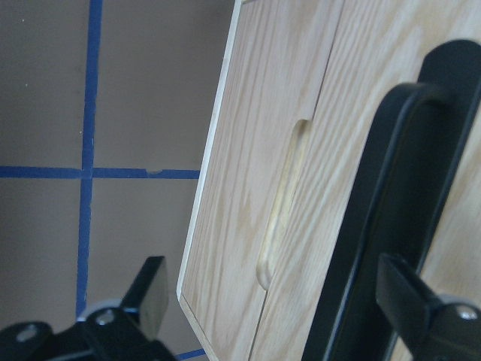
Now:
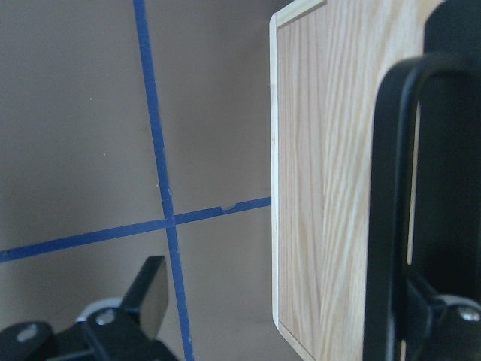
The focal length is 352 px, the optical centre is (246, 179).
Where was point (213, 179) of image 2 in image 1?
[143, 139]
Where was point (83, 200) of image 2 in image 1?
out of view
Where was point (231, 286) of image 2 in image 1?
[140, 251]
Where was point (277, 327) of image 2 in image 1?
[178, 299]
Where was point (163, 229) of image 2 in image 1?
[78, 179]
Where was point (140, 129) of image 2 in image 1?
[73, 68]
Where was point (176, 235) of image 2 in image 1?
[91, 188]
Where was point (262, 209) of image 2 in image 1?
[189, 181]
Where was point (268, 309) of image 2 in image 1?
[174, 280]
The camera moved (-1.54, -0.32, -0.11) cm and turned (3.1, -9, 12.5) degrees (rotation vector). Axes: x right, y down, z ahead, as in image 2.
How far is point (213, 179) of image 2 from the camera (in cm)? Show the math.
Match in image 1: (143, 139)
Lens distortion: small
With the camera's turn undone = (143, 139) rotated by (-3.1, 9, -12.5) degrees = (197, 176)
Shift in x = 197 − 213 = -16 px
Pixels from centre = 197 − 246 = -49 px
Depth = (focal length × move right − pixels from centre × move ahead) ÷ shift = (352 × (-1.54) − (-49) × (-0.11)) ÷ (-16) = (-542.08 − 5.39) ÷ (-16) = -547.47 ÷ (-16) = 34.2 cm
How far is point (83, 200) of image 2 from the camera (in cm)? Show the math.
Match in image 1: out of view, so can't triangulate
Depth by eye ≈ 30.7 cm
